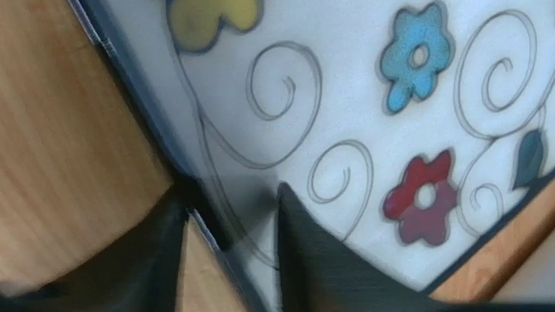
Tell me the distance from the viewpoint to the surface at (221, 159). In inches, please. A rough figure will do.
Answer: Roughly 6 inches.
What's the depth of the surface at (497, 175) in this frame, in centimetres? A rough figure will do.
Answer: Roughly 22 centimetres.
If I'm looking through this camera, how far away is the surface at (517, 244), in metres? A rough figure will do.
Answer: Roughly 0.29 metres.
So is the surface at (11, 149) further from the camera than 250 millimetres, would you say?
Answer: Nope.
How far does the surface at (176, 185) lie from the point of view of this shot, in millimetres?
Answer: Roughly 140 millimetres.
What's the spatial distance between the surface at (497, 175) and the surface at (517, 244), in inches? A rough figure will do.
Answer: Roughly 3 inches.
